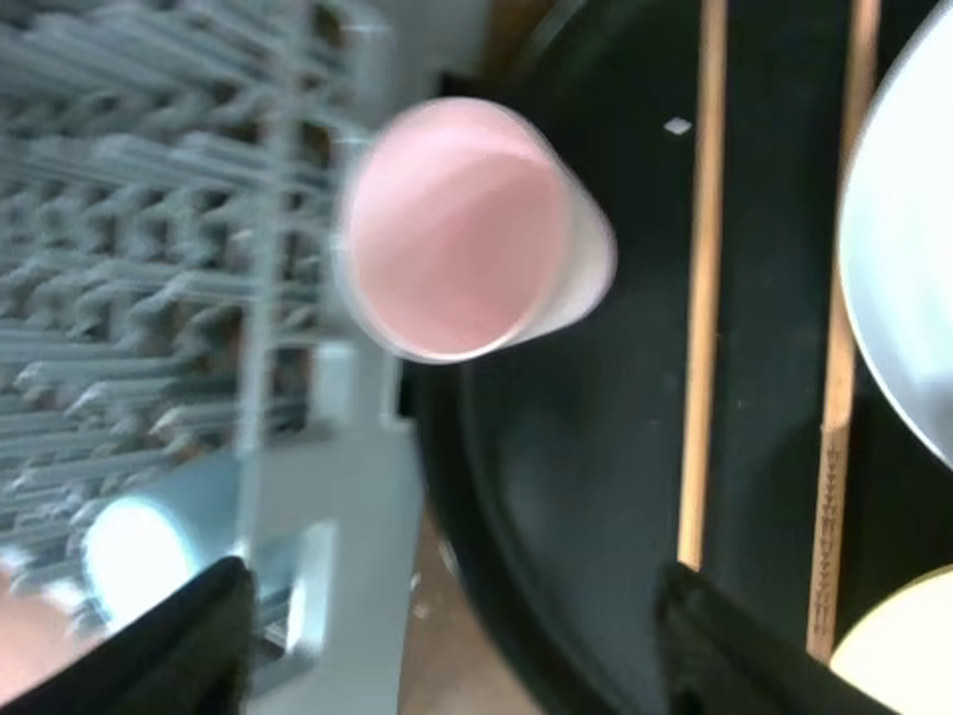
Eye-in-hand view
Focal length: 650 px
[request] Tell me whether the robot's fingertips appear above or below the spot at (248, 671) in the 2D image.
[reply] above
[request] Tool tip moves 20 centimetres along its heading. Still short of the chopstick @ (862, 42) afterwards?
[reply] no
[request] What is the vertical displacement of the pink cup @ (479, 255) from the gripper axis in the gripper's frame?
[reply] up 1.2 centimetres
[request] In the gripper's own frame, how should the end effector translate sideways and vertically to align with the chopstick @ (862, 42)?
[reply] right 13.1 centimetres and up 7.8 centimetres
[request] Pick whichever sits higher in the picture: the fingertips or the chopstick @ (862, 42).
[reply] the chopstick @ (862, 42)
